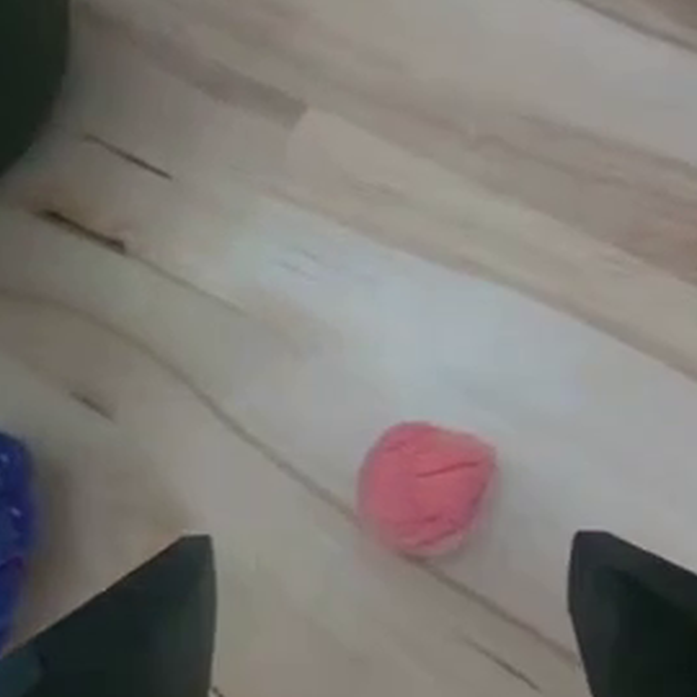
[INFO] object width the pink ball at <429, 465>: 0.024 m.
